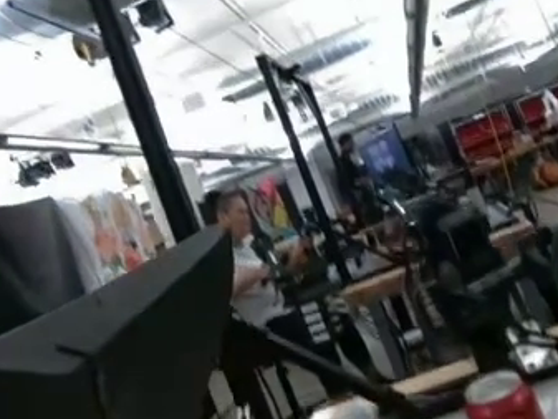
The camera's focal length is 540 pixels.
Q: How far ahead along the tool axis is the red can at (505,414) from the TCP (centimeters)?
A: 26.4 centimeters
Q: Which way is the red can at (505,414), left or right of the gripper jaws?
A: right
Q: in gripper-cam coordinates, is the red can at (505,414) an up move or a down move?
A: down
